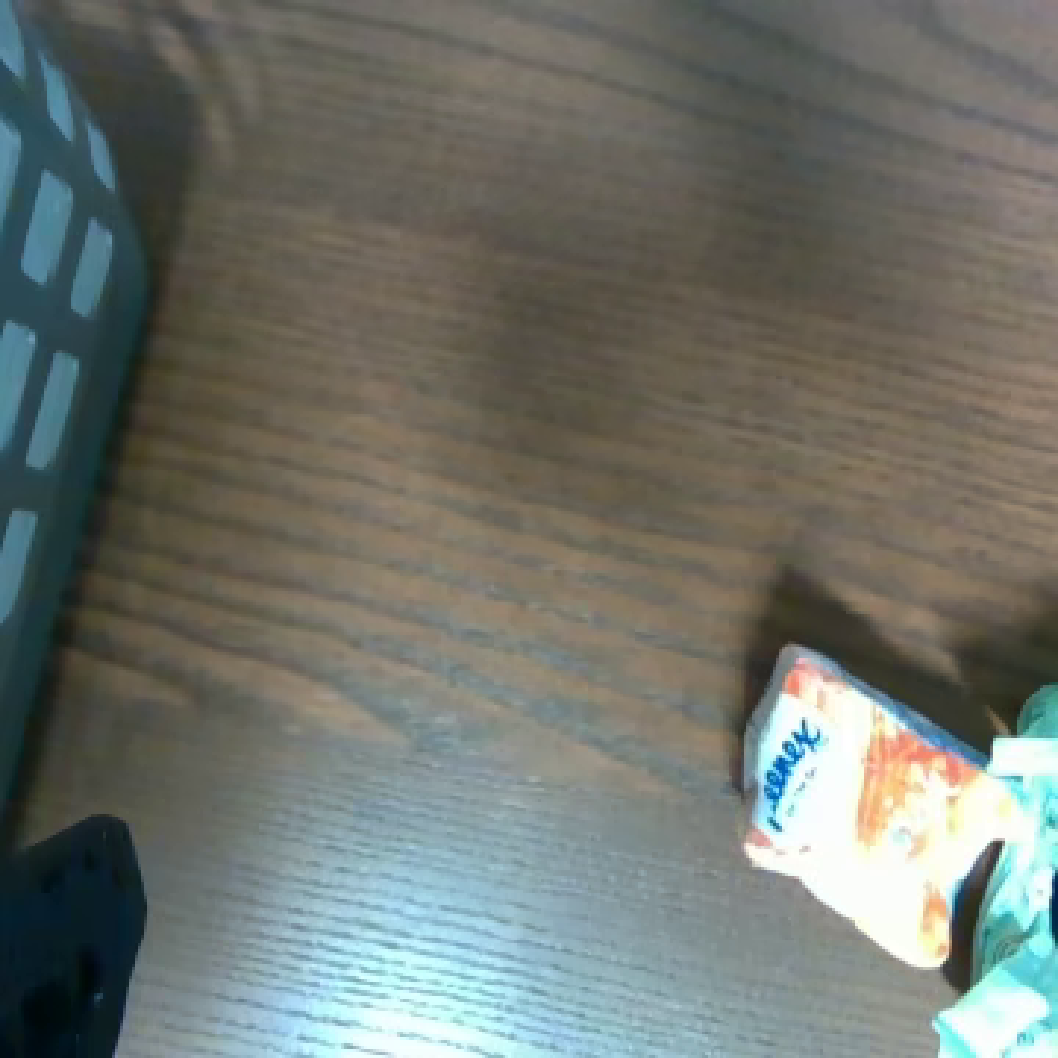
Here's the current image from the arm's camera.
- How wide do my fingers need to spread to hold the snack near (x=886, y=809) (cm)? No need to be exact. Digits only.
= 6
